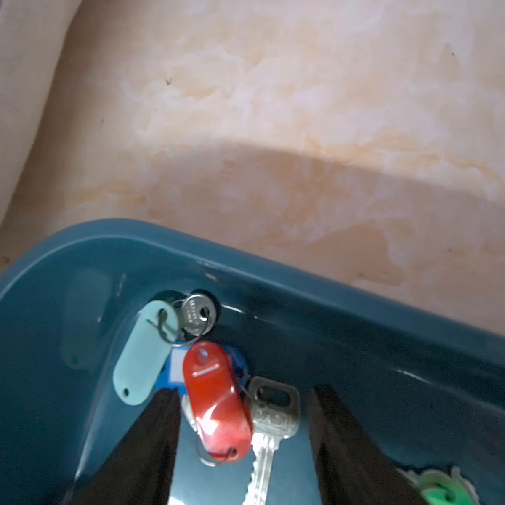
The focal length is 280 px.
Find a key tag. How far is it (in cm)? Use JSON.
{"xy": [222, 418], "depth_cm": 12.1}
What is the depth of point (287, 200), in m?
0.146
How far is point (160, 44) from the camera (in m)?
0.180
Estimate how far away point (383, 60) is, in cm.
15.0
